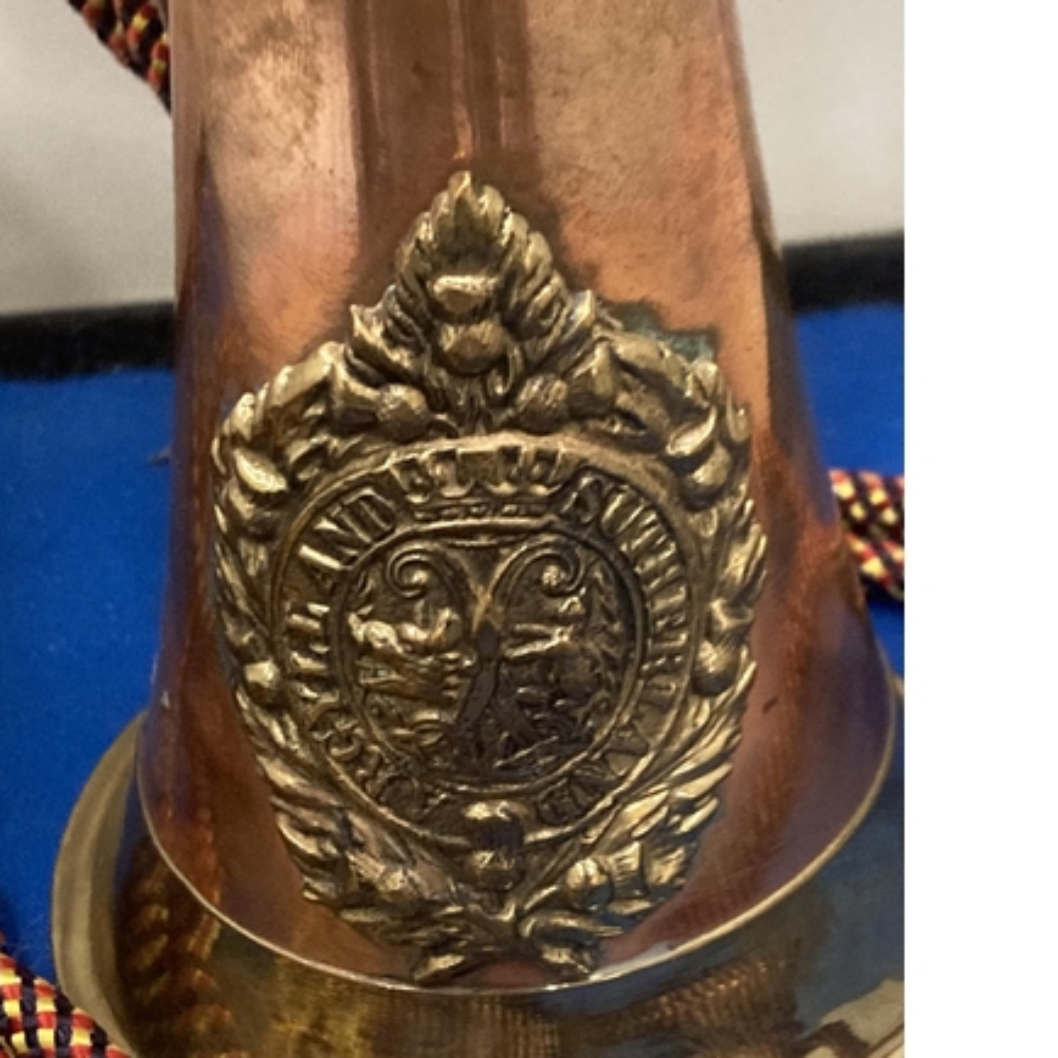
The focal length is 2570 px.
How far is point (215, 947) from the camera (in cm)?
30.2
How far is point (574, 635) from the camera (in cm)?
27.9
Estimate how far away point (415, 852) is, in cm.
28.8
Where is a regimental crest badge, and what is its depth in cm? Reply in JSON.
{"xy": [486, 598], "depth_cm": 27.6}
